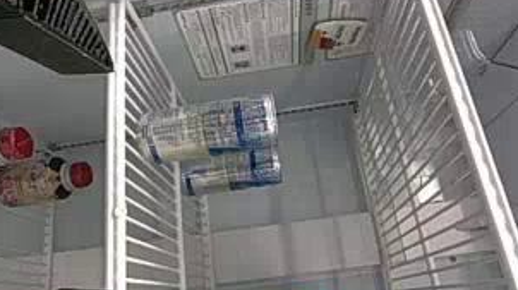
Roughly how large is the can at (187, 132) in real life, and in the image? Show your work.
Physical size ~ 13.2 cm
Endpoints: (138, 141), (276, 118)
Size in the image = sqrt((276 - 138)**2 + (141 - 118)**2) = 140 px
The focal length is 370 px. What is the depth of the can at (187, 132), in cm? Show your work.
Depth = focal length * physical size / size in the image = 370 * 13.2 / 140 = 34.9 cm
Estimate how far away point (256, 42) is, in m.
0.473
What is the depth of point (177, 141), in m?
0.353
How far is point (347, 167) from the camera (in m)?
0.648
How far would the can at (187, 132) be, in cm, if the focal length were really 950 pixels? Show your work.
Depth = focal length * physical size / size in the image = 950 * 13.2 / 140 = 89.6 cm
